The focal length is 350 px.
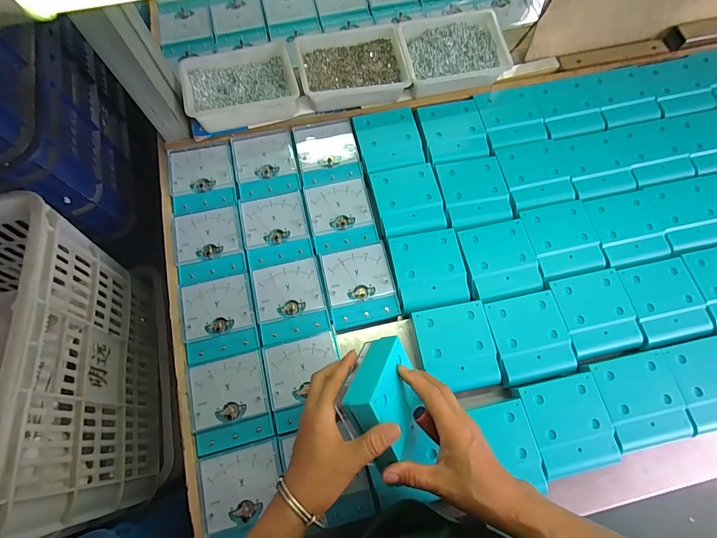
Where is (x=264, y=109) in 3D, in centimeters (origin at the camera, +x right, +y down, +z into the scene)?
(-15.2, -25.7, 56.4)

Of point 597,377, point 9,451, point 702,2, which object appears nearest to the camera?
point 9,451

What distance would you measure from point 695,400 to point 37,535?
31.06 inches

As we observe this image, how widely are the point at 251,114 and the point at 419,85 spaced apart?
0.275m

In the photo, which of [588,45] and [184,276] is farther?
[588,45]

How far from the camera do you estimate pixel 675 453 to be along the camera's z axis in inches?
18.61

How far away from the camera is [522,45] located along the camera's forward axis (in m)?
0.620

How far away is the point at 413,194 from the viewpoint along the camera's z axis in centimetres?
54.7

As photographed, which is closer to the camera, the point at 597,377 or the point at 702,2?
the point at 597,377

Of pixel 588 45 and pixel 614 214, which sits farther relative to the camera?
pixel 588 45

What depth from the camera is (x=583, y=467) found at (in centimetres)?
43.1

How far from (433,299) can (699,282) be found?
37.9 cm

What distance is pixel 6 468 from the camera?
34.8cm

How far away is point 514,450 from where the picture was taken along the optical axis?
0.435 meters

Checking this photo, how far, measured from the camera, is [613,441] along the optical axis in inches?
17.29

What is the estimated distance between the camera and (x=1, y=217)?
46.5 centimetres

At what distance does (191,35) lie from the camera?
0.662 m

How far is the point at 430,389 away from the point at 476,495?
0.311ft

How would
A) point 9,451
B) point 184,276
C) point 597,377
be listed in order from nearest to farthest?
point 9,451, point 597,377, point 184,276

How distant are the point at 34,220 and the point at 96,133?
21.5 cm

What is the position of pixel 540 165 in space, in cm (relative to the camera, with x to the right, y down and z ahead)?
(29.0, -16.5, 55.8)

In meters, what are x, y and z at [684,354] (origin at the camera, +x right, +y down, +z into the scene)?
(0.434, 0.114, 0.467)
